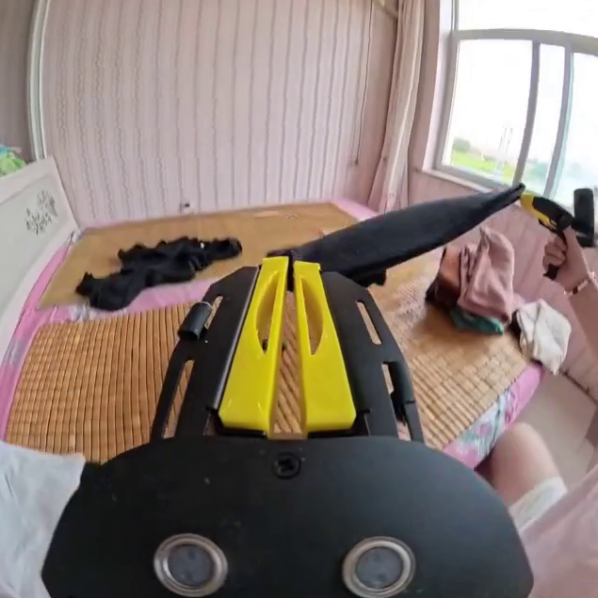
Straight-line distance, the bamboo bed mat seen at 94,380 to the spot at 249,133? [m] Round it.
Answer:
about 1.9 meters
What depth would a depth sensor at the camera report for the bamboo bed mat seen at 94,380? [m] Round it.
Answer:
about 0.7 meters
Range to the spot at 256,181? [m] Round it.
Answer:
about 2.1 meters
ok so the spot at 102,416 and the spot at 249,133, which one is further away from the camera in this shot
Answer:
the spot at 249,133
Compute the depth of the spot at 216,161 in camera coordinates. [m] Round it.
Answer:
about 1.8 meters
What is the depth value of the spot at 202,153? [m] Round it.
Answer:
about 1.7 meters
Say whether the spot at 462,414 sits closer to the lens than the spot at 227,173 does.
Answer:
yes
